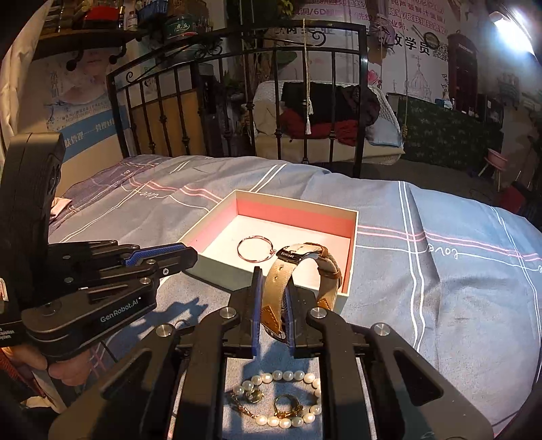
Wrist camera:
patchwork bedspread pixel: Not in this picture
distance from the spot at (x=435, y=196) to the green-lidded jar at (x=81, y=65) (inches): No green-lidded jar visible
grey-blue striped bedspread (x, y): (x=440, y=288)
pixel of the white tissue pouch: Not in the image
